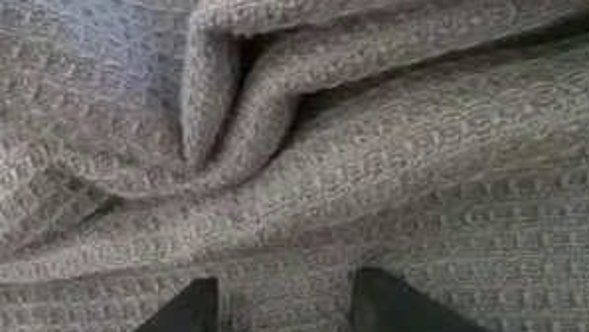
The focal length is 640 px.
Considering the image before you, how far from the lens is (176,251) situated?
11.0 centimetres

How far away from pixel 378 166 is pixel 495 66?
0.024 m

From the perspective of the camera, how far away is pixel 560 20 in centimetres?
10.2

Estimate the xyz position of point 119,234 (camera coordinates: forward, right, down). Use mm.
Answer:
(110, -31, 12)

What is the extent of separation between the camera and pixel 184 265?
0.113 meters

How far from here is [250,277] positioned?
0.113 meters

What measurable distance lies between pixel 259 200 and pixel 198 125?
0.053ft

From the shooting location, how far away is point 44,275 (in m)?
0.112

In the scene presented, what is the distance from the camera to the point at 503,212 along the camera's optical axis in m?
0.109

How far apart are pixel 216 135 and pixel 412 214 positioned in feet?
0.117

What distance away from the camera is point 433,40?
0.099 metres

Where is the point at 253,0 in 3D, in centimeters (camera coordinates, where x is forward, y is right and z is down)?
(9.6, -0.6, -2.4)

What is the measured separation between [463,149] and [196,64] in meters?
0.044

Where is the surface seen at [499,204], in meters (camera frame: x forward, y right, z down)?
(0.109, 0.033, 0.006)

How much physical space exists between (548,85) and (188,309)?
6.3 cm

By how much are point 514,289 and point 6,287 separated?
0.090 metres

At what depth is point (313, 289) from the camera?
112 mm

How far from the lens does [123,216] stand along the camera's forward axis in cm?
11.1
